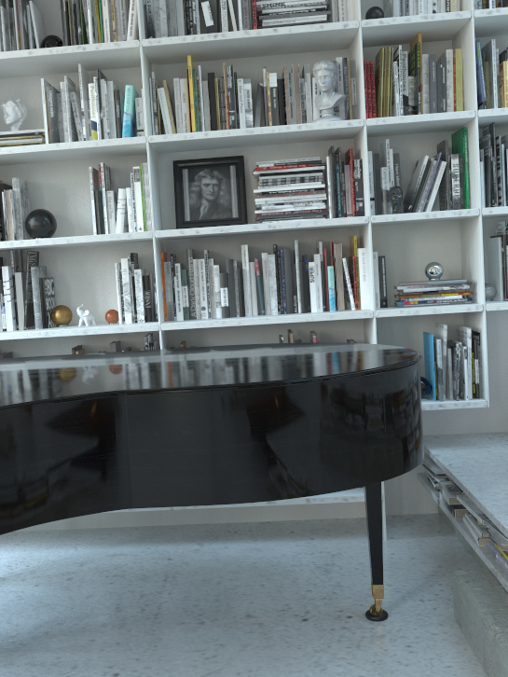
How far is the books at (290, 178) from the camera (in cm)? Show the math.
Endpoints: (258, 181), (322, 177)
Actual size ~ 26.3 cm
Size in the image = sqrt((322 - 258)**2 + (181 - 177)**2) = 64 px
Focal length ~ 830 px
Distance = focal length * actual size / size in the image = 830 * 26.3 / 64 = 341.1 cm
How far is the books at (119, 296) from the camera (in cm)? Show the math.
Endpoints: (117, 262), (121, 324)
Actual size ~ 26.3 cm
Size in the image = sqrt((121 - 117)**2 + (324 - 262)**2) = 62 px
Distance = focal length * actual size / size in the image = 830 * 26.3 / 62 = 352.1 cm
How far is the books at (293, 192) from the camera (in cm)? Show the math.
Endpoints: (254, 193), (324, 188)
Actual size ~ 29.0 cm
Size in the image = sqrt((324 - 254)**2 + (193 - 188)**2) = 70 px
Distance = focal length * actual size / size in the image = 830 * 29.0 / 70 = 343.9 cm
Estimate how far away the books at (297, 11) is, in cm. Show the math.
Endpoints: (260, 14), (326, 9)
Actual size ~ 26.7 cm
Size in the image = sqrt((326 - 260)**2 + (14 - 9)**2) = 66 px
Distance = focal length * actual size / size in the image = 830 * 26.7 / 66 = 335.8 cm
